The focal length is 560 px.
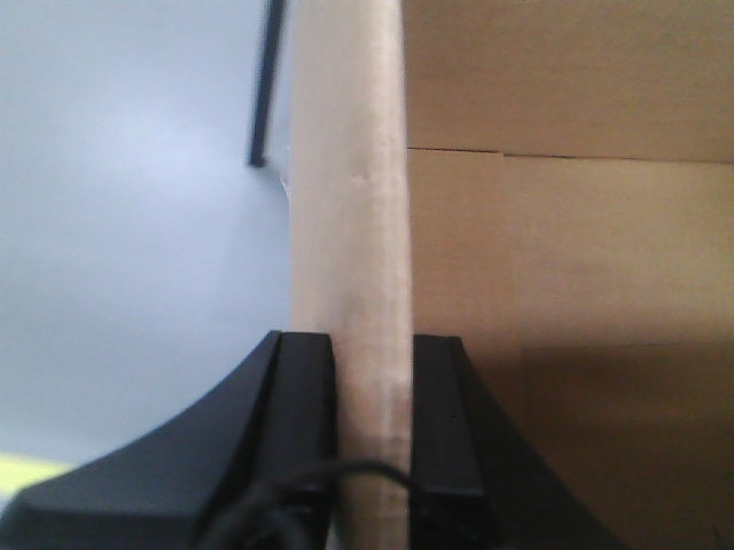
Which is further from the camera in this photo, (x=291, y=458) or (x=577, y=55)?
(x=577, y=55)

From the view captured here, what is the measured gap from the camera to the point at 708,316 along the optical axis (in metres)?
0.364

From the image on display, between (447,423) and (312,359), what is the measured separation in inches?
1.12

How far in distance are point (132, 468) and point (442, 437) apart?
0.043 m

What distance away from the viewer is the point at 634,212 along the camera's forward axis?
0.358 m

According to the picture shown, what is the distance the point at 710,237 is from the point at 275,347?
0.386 metres

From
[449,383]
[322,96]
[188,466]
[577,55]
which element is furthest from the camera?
[577,55]

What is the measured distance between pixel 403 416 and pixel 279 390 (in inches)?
0.87

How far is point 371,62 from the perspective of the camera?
11.0 cm

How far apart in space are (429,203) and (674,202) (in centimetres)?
16.8

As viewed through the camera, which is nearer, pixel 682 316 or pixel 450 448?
pixel 450 448

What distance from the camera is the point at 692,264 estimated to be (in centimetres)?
37.4

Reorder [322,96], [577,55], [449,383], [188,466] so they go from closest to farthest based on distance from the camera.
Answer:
[188,466]
[449,383]
[322,96]
[577,55]

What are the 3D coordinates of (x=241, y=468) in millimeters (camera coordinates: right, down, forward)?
(-15, 28, 73)

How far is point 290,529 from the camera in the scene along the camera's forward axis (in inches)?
3.02

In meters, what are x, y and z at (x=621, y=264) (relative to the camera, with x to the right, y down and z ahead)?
(0.164, 0.009, 0.346)

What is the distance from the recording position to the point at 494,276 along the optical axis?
349mm

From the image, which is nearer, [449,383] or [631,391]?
[449,383]

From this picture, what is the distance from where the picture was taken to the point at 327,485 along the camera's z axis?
0.087 metres

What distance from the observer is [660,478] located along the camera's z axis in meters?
0.314

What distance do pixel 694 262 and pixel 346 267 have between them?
0.350 meters

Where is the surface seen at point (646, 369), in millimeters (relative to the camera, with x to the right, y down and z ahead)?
(173, 71, 334)

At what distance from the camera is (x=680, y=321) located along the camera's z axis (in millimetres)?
349
